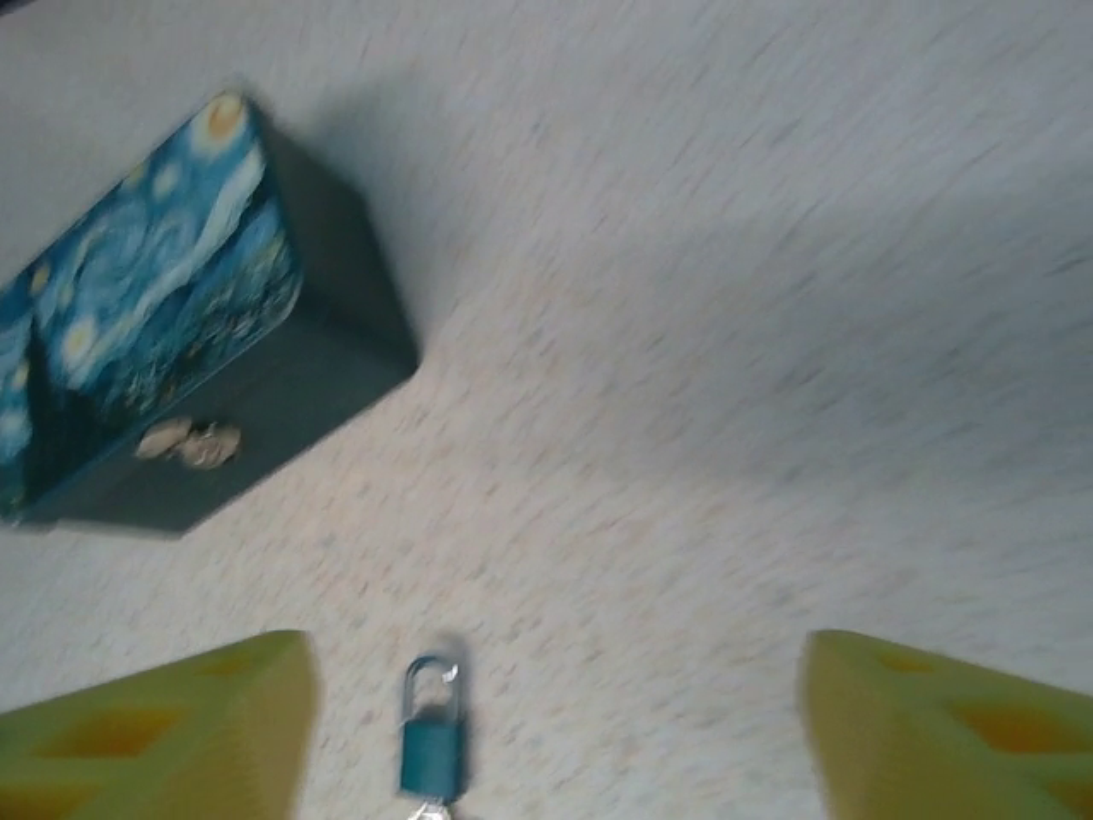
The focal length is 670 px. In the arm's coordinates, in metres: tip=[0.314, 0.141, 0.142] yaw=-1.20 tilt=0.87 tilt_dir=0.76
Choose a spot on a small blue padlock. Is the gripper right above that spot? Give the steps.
Small blue padlock: pixel (431, 738)
Spot straight below the gripper: (735, 651)
Offset right in the image ≈ -0.107 m
Offset up in the image ≈ -0.029 m
Image right, in the arm's axes = (cos(yaw), sin(yaw)) = (cos(-1.20), sin(-1.20)) = (0.362, -0.932)
Image up, in the arm's axes = (-sin(yaw), cos(yaw)) = (0.932, 0.362)
Move = offset right · image right + offset up · image up = -0.107 · (0.362, -0.932) + (-0.029) · (0.932, 0.362) = (-0.066, 0.089) m
Target = tip + move = (0.314, 0.141) + (-0.066, 0.089) = (0.248, 0.230) m
Length of the move = √((-0.066)² + 0.089²) = 0.111 m
Lined up (within 0.02 m)? 0.111 ≥ 0.02, so no
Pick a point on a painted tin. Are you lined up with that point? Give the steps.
Painted tin: pixel (171, 325)
Spot straight below the gripper: (735, 651)
Offset right in the image ≈ -0.185 m
Offset up in the image ≈ 0.118 m
Image right, in the arm's axes = (cos(yaw), sin(yaw)) = (cos(-1.20), sin(-1.20)) = (0.362, -0.932)
Image up, in the arm's axes = (-sin(yaw), cos(yaw)) = (0.932, 0.362)
Move = offset right · image right + offset up · image up = -0.185 · (0.362, -0.932) + 0.118 · (0.932, 0.362) = (0.043, 0.215) m
Target = tip + move = (0.314, 0.141) + (0.043, 0.215) = (0.357, 0.356) m
Length of the move = √(0.043² + 0.215²) = 0.219 m
Lined up (within 0.02 m)? 0.219 ≥ 0.02, so no
